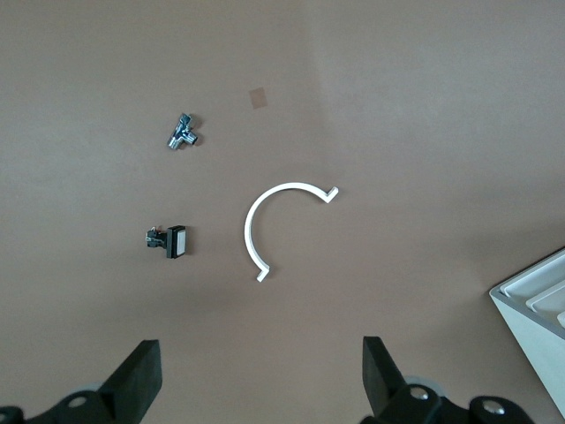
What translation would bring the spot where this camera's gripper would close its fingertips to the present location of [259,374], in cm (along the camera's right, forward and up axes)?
(-3.5, 44.7, -22.1)

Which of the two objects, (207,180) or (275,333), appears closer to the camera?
(207,180)

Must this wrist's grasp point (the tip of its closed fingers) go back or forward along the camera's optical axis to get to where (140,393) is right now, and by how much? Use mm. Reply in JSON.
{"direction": "back", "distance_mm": 35}

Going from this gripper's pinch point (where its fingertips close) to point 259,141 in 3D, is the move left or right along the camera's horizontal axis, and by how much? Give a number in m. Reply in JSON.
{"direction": "left", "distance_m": 0.032}

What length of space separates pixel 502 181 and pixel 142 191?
59.3 cm

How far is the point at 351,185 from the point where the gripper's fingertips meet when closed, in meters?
0.427

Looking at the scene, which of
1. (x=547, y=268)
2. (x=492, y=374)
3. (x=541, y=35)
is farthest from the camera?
(x=492, y=374)

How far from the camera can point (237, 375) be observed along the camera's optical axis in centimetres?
61.3

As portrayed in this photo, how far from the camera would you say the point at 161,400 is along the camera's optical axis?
0.622m

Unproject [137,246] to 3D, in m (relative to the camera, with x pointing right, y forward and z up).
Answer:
(-0.253, 0.582, -0.051)

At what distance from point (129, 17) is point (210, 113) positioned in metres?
0.191

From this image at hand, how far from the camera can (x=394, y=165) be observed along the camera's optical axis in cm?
55.3

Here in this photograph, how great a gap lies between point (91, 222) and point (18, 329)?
0.804 feet

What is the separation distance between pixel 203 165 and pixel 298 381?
0.414 meters

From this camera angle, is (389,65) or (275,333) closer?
(389,65)

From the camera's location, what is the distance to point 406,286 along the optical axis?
1.913 feet

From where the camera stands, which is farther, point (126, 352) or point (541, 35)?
point (126, 352)

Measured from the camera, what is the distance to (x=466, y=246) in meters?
0.571

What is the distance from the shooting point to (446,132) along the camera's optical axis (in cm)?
54.4

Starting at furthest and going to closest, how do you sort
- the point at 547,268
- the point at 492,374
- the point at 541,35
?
the point at 492,374 → the point at 547,268 → the point at 541,35

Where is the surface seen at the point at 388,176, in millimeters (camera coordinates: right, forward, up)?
(168, 556, 65)

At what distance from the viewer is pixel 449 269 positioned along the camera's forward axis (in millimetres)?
577

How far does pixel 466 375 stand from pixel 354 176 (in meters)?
0.411

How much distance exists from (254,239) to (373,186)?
21.5cm

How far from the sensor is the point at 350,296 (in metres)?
0.587

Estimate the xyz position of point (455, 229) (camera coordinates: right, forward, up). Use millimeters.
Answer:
(283, 567, -22)

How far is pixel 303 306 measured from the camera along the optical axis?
0.592 meters
